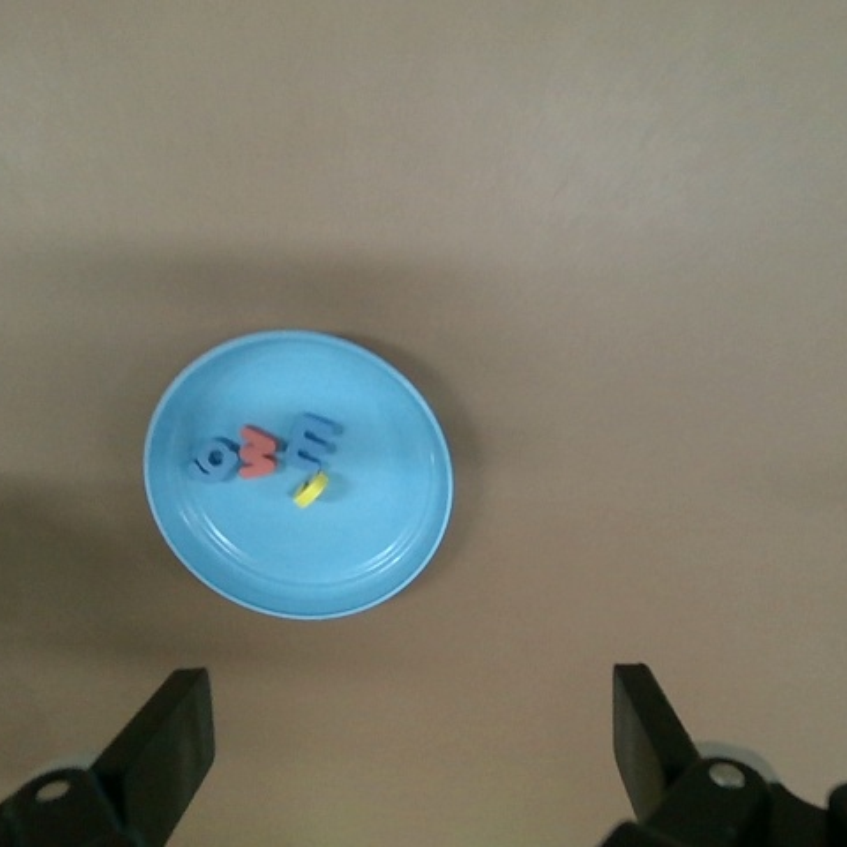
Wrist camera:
Query: For my lab report, what is the width of the blue plate seen at column 336, row 556?
Result: Around 7.7 inches.
Query: At what distance from the camera does the blue plate seen at column 336, row 556 appear?
Result: Around 18.6 inches.
